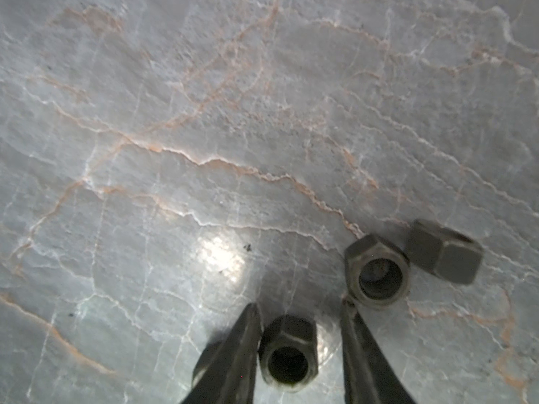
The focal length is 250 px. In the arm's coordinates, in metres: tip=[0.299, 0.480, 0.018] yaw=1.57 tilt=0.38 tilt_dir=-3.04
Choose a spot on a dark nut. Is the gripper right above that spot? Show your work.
Dark nut: pixel (290, 349)
Going straight down, the gripper lands at: (306, 322)
Offset right in the image: about -0.007 m
Offset up in the image: about -0.009 m
Image right, in the arm's axes = (cos(yaw), sin(yaw)) = (cos(1.57), sin(1.57)) = (0.001, 1.000)
Image up, in the arm's axes = (-sin(yaw), cos(yaw)) = (-1.000, 0.001)
Move = offset right * image right + offset up * image up = -0.007 * (0.001, 1.000) + (-0.009) * (-1.000, 0.001) = (0.009, -0.007) m
New position = tip + move = (0.299, 0.480) + (0.009, -0.007) = (0.308, 0.473) m
Length of the move = sqrt(0.009^2 + (-0.007)^2) = 0.011 m
Lined up (within 0.02 m)? 0.011 < 0.02, so yes
